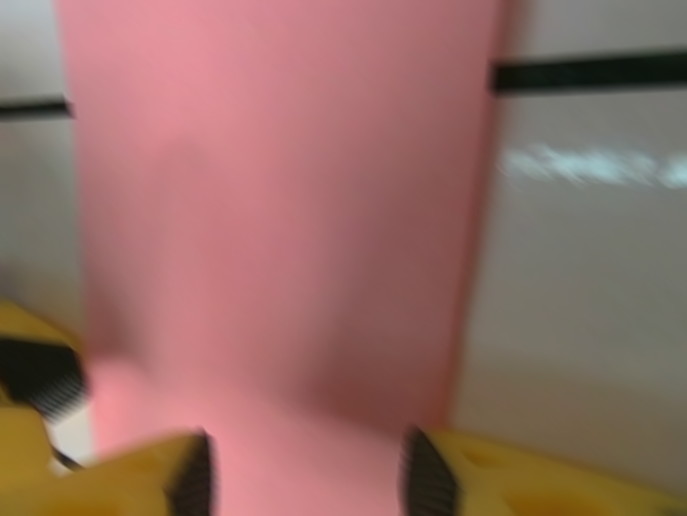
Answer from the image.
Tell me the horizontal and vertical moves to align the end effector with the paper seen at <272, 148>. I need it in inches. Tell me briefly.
Move 0.3 in left and 1.6 in up to align with the paper seen at <272, 148>.
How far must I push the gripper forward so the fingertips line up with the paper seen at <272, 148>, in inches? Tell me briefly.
Roughly 1.2 in ahead of the tips.
